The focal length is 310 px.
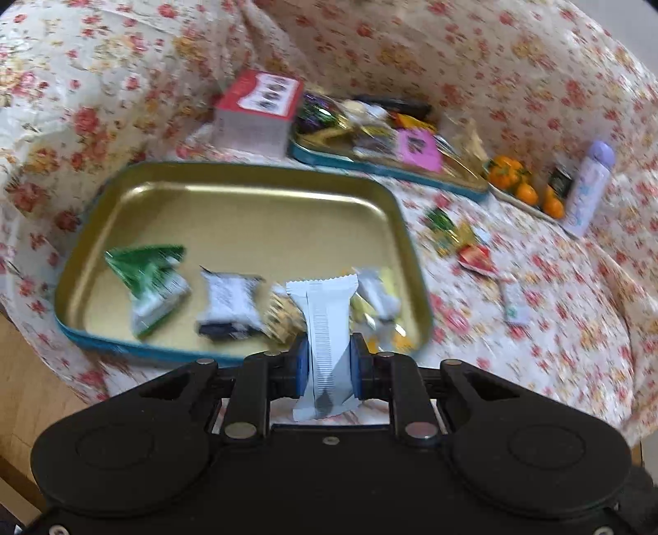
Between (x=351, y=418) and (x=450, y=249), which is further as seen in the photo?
(x=450, y=249)

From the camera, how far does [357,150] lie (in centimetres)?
35.6

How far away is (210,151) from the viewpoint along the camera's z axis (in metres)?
0.356

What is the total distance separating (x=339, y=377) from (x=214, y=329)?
11.5cm

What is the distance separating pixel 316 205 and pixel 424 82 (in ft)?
1.045

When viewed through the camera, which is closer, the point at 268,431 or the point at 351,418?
the point at 268,431

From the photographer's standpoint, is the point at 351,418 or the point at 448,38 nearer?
the point at 351,418

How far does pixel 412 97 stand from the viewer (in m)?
0.475

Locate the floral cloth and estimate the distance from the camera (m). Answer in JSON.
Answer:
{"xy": [555, 329], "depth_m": 0.300}

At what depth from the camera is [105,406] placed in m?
0.056

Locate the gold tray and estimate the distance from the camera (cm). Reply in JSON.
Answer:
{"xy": [255, 206], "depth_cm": 31.3}

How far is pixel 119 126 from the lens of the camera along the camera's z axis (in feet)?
0.697

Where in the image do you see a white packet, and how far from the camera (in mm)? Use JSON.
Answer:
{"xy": [327, 329], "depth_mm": 143}

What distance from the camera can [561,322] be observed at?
31.0cm

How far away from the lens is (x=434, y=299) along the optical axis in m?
0.291

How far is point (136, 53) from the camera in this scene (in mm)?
197

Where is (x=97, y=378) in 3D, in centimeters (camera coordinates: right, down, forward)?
(-20.8, 9.9, 20.0)

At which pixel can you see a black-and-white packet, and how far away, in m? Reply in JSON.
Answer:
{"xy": [228, 305], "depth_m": 0.211}

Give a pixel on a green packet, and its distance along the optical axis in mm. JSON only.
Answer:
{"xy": [148, 280], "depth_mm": 201}

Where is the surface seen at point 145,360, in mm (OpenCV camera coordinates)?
(-141, 70, 194)

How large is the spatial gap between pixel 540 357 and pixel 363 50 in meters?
0.500

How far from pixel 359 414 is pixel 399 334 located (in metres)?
0.078
